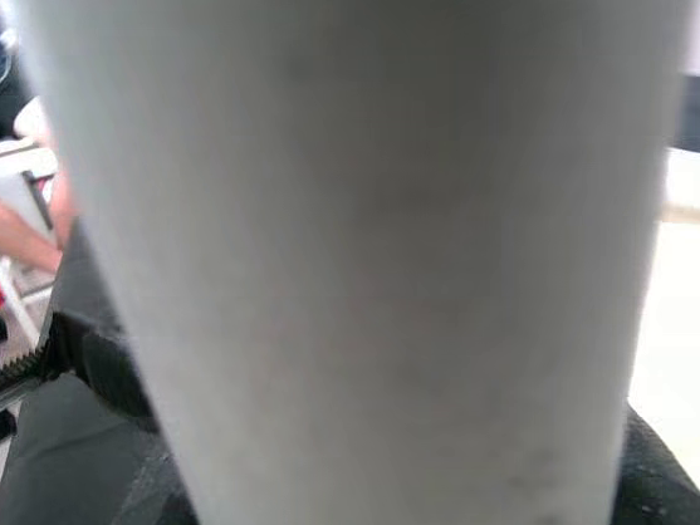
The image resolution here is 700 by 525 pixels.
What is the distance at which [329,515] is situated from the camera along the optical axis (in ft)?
0.181

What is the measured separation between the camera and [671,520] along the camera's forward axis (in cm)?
6.0

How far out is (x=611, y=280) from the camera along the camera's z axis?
0.048m

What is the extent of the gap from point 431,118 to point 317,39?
0.010m

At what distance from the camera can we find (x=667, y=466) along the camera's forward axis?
0.211 ft

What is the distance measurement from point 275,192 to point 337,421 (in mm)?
23

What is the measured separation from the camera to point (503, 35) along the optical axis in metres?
0.037

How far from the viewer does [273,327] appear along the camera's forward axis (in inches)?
1.84

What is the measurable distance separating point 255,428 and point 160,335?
0.014 m

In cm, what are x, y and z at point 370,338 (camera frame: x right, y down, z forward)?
(0.2, 0.7, 4.6)

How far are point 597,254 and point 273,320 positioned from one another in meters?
0.030

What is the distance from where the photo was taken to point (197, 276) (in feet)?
0.154

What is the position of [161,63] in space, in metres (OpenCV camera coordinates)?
(-0.015, -0.015, 0.039)

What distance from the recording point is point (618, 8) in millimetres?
38
